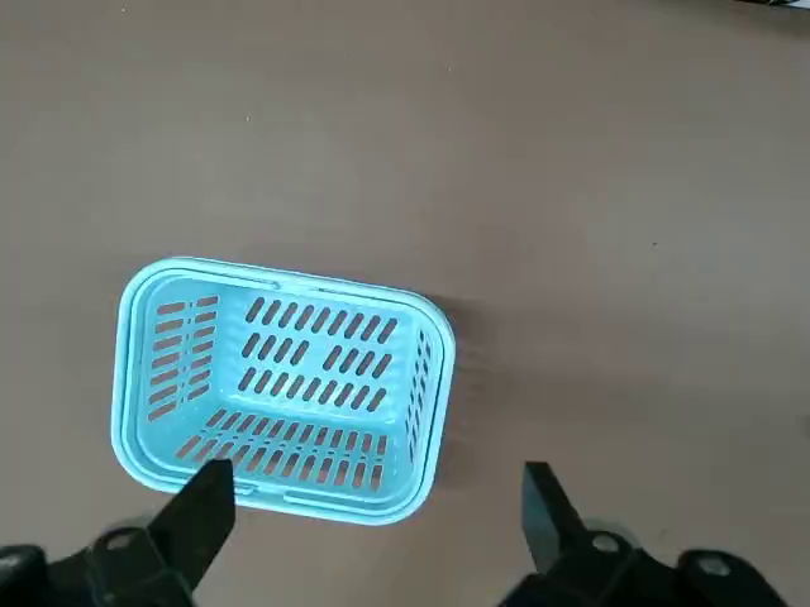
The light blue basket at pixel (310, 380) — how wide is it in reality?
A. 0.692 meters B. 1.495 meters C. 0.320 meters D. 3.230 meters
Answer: C
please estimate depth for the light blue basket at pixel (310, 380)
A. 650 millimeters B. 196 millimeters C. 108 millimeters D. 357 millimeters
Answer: A
